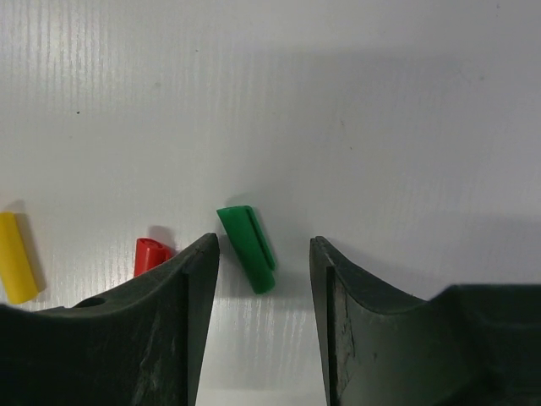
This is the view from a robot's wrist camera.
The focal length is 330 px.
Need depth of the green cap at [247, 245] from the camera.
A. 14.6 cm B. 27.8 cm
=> A
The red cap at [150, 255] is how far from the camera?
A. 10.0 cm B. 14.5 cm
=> B
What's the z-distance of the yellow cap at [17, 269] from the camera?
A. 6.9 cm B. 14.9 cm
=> B
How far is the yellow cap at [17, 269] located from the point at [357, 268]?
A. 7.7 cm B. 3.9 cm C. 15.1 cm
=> C
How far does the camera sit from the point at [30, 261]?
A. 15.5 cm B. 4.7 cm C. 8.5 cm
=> A
